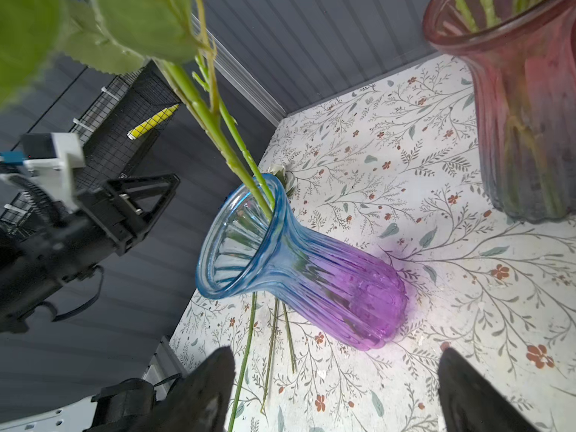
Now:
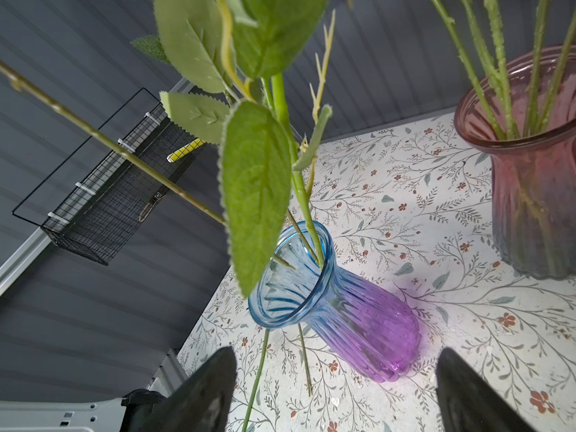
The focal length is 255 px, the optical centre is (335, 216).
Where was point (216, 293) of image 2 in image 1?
hidden
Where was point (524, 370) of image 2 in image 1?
[520, 324]
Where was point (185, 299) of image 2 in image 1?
[173, 285]
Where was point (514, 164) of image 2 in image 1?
[499, 73]
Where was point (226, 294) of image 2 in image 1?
hidden
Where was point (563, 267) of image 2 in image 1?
[562, 206]
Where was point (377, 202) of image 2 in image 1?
[359, 164]
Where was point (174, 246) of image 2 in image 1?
[154, 232]
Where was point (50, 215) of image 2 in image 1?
[7, 207]
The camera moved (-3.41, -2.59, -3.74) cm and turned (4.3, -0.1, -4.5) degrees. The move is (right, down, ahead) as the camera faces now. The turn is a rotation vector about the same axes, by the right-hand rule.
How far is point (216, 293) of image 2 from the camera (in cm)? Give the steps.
Same point in image 1: hidden, so can't triangulate
Depth ≈ 72.5 cm
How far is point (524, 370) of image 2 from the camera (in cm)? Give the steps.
Same point in image 1: (520, 324)
Lens distortion: small, but non-square pixels can throw off triangulation
Depth ≈ 26.8 cm
